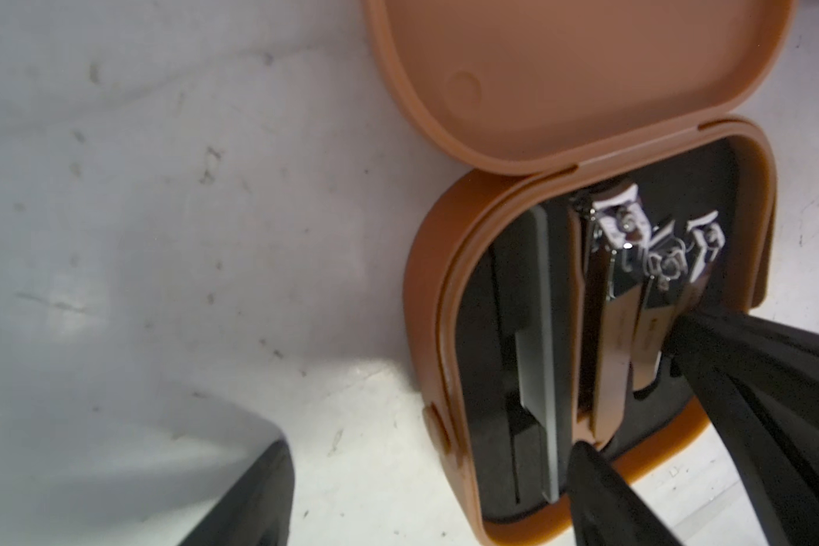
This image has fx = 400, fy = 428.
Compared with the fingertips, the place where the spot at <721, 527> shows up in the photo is lower.
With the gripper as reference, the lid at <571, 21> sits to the right.
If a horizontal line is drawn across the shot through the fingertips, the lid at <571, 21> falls above it.
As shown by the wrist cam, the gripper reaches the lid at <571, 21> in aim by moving up.
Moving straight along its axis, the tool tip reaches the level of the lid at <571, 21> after 2.9 centimeters.
